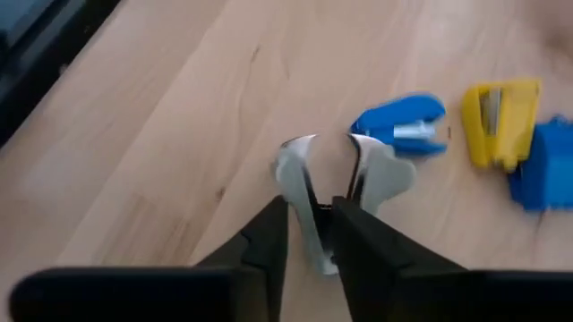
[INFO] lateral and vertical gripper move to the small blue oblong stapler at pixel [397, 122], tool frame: 3.7 centimetres to the right and 2.8 centimetres up
